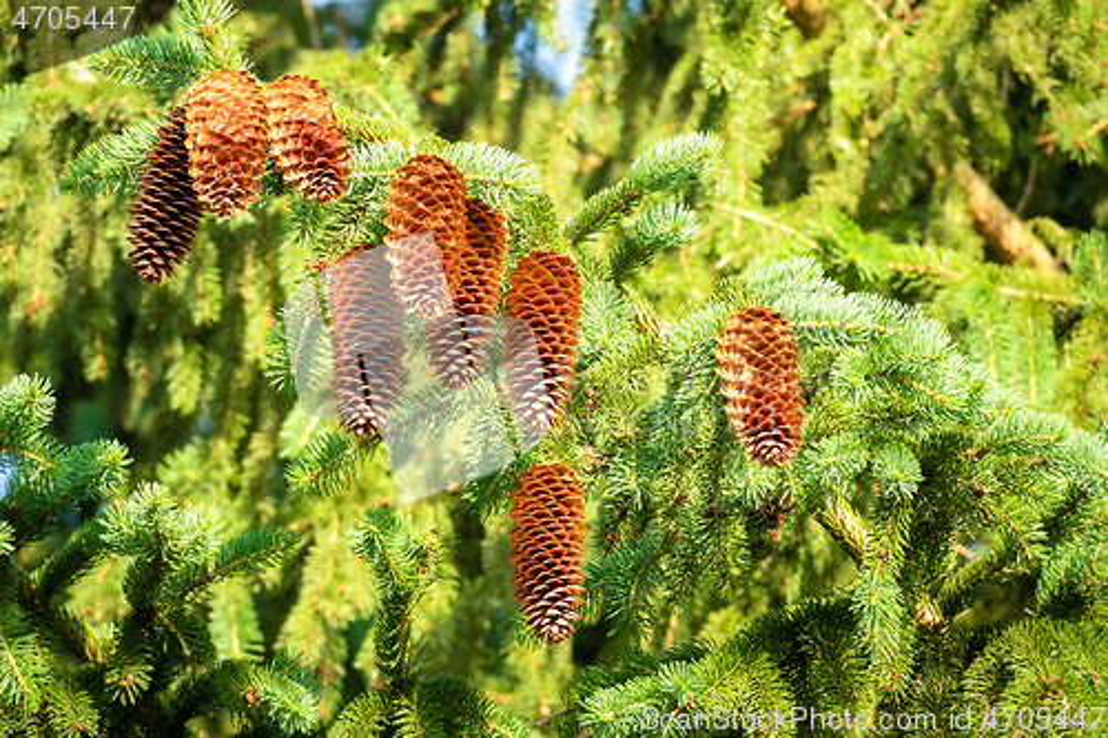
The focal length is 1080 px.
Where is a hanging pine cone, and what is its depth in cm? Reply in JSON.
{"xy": [470, 300], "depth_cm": 66.1}
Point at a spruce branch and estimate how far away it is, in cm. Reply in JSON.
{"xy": [643, 182], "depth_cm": 76.1}
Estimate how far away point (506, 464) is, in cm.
73.4
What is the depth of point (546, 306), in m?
0.68
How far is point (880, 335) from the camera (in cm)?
70.4
